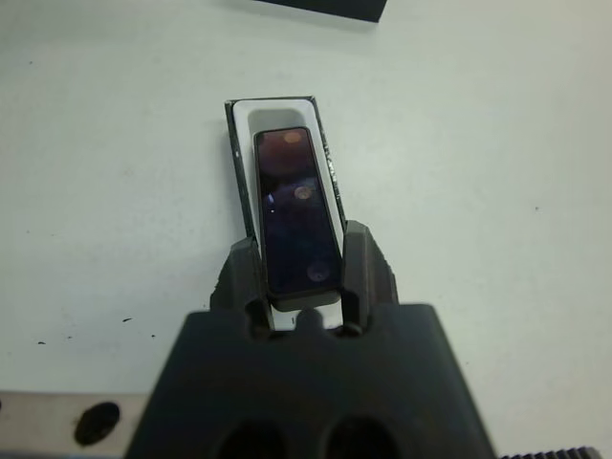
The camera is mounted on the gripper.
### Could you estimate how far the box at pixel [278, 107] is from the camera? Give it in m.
0.151

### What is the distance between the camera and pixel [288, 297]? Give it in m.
0.105

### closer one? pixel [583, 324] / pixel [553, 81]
pixel [583, 324]

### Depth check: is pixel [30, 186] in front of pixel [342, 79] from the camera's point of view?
yep

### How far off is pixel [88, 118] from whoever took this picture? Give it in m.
0.156

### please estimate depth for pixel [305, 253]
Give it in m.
0.111

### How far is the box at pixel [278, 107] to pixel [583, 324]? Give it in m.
0.224

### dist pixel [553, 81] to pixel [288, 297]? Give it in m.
0.281

